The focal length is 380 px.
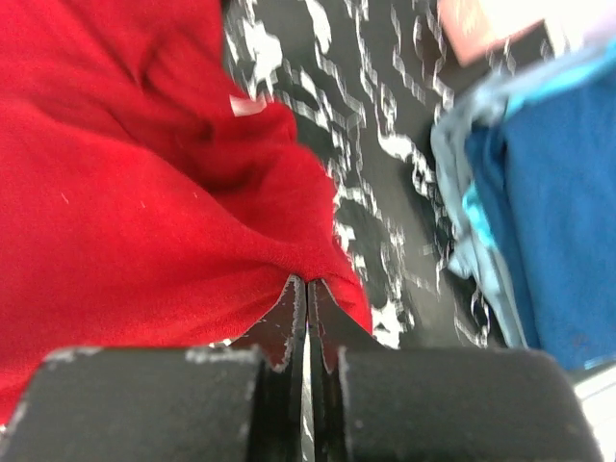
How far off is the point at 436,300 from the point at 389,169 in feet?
0.409

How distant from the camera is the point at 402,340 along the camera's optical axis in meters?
0.335

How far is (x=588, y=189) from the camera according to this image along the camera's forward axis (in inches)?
10.10

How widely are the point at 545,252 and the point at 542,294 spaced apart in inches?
1.24

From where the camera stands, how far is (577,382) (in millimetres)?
366

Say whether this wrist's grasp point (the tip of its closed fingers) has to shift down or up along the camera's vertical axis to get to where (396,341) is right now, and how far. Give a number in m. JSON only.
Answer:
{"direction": "down", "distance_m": 0.075}

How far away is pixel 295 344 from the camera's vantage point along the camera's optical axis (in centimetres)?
8.4

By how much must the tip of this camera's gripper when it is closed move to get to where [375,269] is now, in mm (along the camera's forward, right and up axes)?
(180, 58, -10)

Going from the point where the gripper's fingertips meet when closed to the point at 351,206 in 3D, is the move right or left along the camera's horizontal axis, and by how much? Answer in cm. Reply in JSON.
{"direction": "right", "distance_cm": 3.6}

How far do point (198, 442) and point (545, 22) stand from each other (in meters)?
0.448

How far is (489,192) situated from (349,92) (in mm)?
142

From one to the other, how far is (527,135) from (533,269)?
0.305ft

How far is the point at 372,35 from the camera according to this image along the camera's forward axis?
324 millimetres

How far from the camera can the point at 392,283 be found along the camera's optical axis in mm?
332

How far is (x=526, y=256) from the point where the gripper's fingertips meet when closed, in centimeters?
19.2

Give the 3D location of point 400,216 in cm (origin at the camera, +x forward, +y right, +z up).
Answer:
(33.1, 7.8, 1.7)

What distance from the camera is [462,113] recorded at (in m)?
0.305

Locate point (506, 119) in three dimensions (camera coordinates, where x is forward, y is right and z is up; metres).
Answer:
(0.252, 0.132, 0.078)

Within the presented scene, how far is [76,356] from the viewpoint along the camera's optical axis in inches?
1.34

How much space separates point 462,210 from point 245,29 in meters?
0.236

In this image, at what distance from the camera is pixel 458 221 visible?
332 millimetres

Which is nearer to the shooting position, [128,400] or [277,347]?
[128,400]

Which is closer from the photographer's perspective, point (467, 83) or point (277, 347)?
point (277, 347)

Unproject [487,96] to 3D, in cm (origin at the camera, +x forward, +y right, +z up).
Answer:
(28.9, 13.6, 10.7)

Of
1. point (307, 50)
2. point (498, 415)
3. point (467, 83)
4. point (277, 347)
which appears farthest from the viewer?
point (467, 83)

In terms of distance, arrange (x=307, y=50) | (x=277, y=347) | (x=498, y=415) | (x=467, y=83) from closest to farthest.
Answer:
(x=498, y=415) → (x=277, y=347) → (x=307, y=50) → (x=467, y=83)
